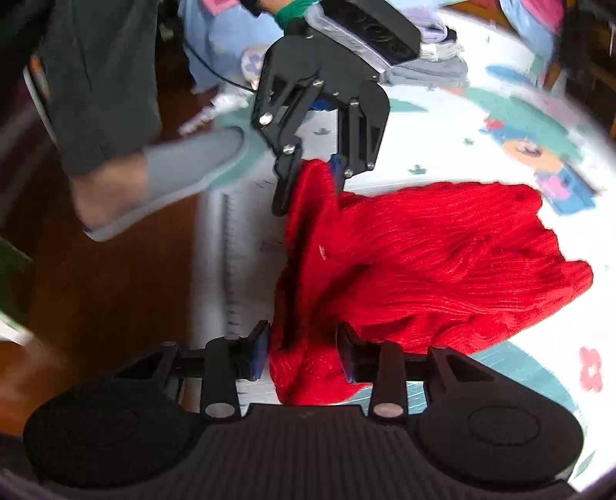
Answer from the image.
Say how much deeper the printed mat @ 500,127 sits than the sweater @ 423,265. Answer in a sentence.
Measured from the camera, the printed mat @ 500,127 sits behind the sweater @ 423,265 by 8.5 inches.

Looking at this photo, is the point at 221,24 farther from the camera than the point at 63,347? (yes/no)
Yes.

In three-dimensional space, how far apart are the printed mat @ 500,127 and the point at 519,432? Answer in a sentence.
A straight line from the printed mat @ 500,127 to the point at 519,432 would be 23.3 inches long.

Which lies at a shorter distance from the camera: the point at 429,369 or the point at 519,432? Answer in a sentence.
When the point at 429,369 and the point at 519,432 are compared by distance to the camera, the closer is the point at 519,432.

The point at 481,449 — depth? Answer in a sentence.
In camera coordinates, the point at 481,449 has a depth of 1.4 inches.

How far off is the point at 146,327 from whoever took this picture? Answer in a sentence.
The image puts the point at 146,327 at a depth of 9.7 inches.

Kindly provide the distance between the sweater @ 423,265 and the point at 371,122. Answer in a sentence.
The 3D distance between the sweater @ 423,265 and the point at 371,122 comes to 5.1 inches.

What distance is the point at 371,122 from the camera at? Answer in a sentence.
Measured from the camera, the point at 371,122 is 8.9 inches away.

